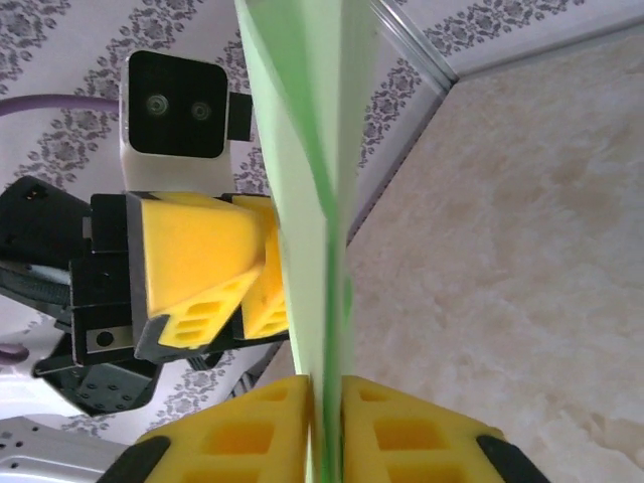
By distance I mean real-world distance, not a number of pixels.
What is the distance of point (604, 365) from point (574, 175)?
0.218 metres

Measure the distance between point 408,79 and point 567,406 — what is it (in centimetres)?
68.2

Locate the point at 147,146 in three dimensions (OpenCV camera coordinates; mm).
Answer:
(-75, -43, 169)

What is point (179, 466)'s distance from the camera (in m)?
0.057

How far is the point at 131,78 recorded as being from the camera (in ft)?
0.527

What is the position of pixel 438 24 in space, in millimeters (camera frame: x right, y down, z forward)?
(211, -403, 715)

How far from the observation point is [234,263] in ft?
0.339

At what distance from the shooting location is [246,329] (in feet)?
0.510

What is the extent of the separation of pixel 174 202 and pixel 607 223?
405 millimetres

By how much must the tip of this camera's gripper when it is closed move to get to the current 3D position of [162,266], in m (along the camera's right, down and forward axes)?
(-0.044, -0.030, 0.013)

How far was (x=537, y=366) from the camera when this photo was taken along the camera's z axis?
1.145ft

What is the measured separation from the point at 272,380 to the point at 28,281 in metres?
0.536

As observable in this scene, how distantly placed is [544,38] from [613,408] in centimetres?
55.1

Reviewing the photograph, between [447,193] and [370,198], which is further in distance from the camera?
[370,198]

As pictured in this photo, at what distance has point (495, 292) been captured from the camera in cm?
42.9

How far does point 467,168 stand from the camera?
0.589m

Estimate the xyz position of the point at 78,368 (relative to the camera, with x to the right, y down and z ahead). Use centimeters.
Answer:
(-15.6, 7.9, 25.1)

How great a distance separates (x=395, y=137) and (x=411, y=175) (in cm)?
15.0

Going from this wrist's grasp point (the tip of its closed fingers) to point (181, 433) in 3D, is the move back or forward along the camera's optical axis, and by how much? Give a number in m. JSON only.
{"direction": "back", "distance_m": 0.028}

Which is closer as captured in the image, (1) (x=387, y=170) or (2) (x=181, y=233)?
(2) (x=181, y=233)

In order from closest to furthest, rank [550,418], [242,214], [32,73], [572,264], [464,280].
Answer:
[242,214] < [550,418] < [572,264] < [464,280] < [32,73]

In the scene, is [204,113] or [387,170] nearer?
[204,113]

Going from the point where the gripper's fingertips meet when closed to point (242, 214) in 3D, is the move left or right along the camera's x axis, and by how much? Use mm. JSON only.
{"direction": "left", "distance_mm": 22}

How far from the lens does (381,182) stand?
0.824 metres

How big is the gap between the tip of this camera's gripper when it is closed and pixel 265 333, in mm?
61

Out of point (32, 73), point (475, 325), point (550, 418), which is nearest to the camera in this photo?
point (550, 418)

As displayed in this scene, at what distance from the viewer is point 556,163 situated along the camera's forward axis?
459mm
